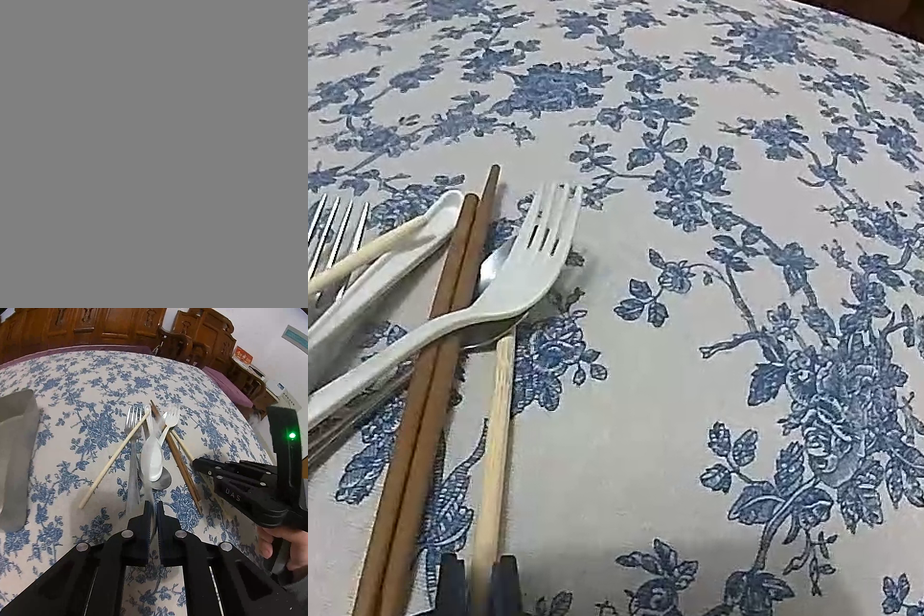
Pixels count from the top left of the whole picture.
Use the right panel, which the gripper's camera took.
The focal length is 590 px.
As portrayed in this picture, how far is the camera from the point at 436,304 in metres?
0.173

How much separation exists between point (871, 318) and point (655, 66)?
0.647 ft

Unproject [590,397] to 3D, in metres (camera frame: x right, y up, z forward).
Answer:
(-0.007, -0.025, 0.162)

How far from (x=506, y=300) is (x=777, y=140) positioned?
0.578ft

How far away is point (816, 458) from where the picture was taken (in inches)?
6.21

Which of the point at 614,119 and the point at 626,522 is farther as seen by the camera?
the point at 614,119

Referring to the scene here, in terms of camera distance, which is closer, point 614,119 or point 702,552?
point 702,552

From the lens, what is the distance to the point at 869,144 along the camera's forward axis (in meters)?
0.295

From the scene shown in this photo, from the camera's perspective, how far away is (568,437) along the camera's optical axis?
0.153 m

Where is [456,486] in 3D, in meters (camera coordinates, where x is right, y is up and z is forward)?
(-0.039, -0.044, 0.139)

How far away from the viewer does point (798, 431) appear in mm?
163

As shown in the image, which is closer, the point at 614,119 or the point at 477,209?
the point at 477,209

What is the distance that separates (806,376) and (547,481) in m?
0.088

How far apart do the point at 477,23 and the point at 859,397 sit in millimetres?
330

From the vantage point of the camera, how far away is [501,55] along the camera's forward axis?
0.320 meters

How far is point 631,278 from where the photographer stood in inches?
7.73

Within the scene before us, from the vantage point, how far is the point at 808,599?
129 millimetres
